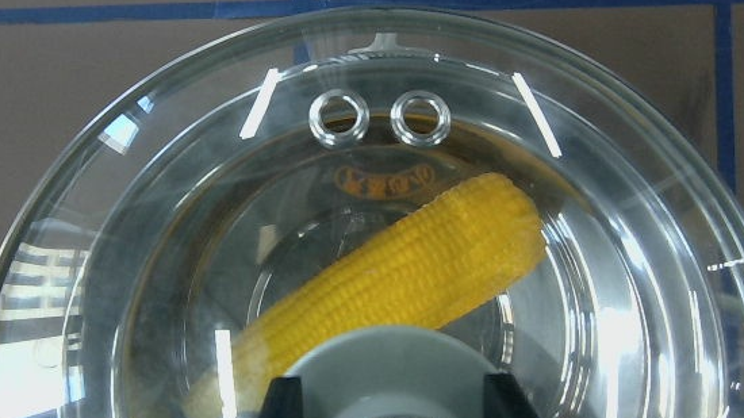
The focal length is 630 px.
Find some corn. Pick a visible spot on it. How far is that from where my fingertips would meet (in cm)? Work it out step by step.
Where the fingertips would meet: pixel (391, 409), depth ~ 16.0 cm
Corn: pixel (453, 253), depth ~ 26.4 cm
Ahead = object depth - fingertip depth = 26.4 - 16.0 = 10.4 cm
Right of the fingertips ~ 3.3 cm
Down from the fingertips ~ -2.7 cm
Distance = sqrt(ahead**2 + right**2 + down**2) = sqrt(10.4**2 + 3.3**2 + (-2.7)**2) = 11.2 cm
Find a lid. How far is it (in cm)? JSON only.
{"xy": [273, 148], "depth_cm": 23.4}
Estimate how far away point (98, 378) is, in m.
0.221
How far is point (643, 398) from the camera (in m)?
0.226
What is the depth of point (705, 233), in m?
0.198
